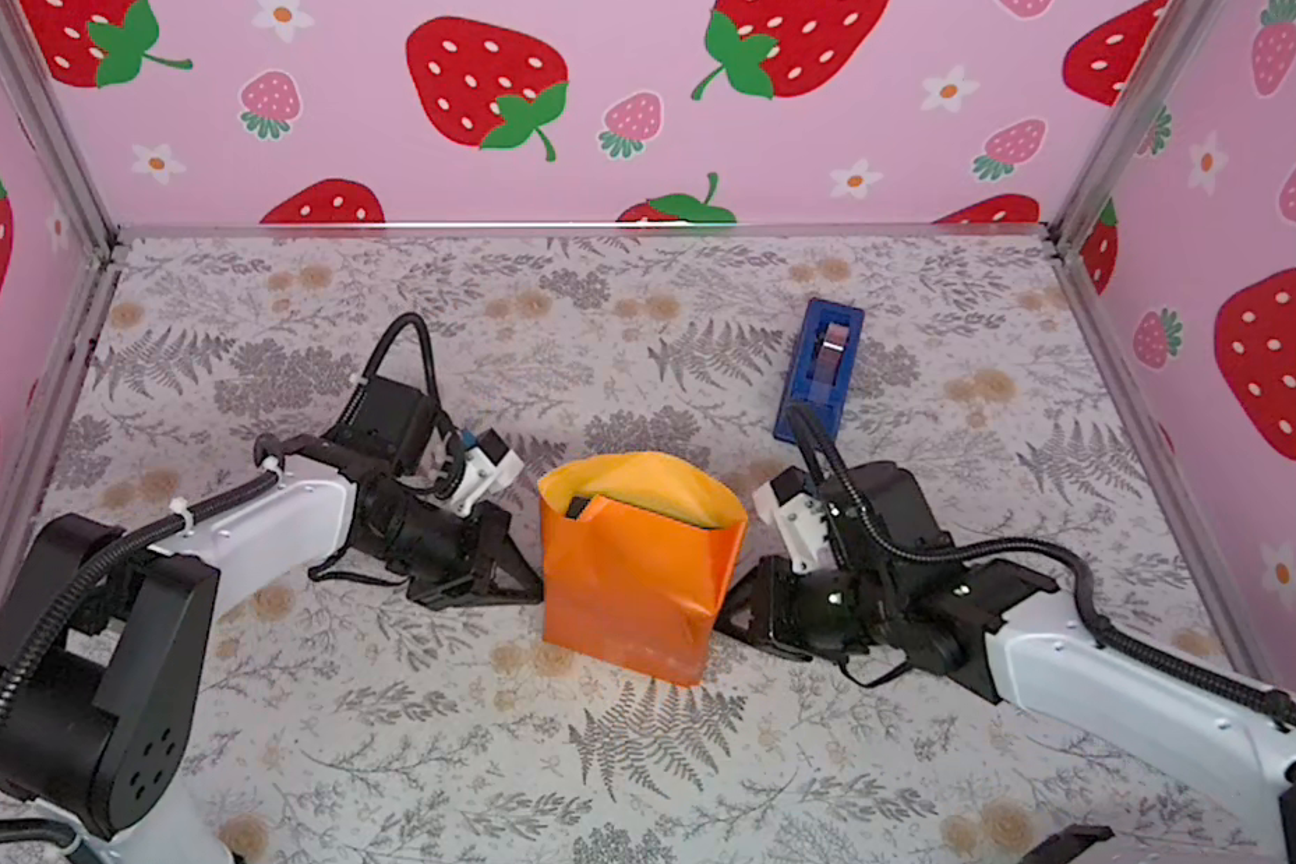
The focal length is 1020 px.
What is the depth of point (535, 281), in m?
1.20
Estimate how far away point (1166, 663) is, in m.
0.53
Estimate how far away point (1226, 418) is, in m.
0.98
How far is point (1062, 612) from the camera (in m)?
0.59
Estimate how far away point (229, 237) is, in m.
1.23
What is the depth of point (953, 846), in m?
0.81
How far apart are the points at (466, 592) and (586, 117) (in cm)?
58.7
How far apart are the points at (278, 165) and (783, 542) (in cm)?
73.0
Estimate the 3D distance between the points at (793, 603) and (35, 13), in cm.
92.3
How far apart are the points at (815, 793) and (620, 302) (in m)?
0.55
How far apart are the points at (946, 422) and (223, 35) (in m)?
0.86
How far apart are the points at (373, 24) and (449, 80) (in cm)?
10.1
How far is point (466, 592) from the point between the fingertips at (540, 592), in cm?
8.8
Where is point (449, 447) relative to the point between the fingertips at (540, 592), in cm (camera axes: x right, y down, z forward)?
-7.6, -12.3, -0.6
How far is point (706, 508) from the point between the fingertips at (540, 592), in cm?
15.9
